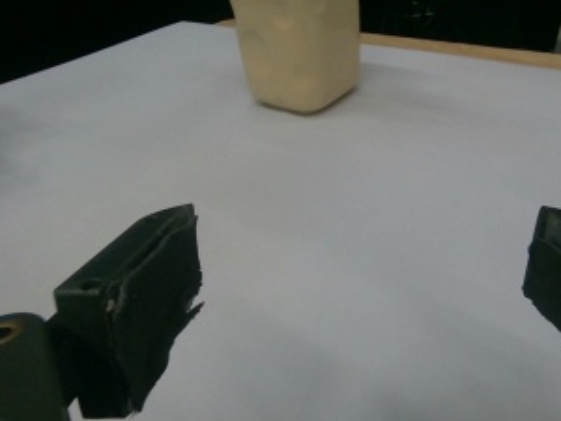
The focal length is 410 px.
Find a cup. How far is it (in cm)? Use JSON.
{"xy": [296, 42], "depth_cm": 30.0}
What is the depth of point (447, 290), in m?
0.189
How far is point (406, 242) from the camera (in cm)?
21.7
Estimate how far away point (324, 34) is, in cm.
30.8
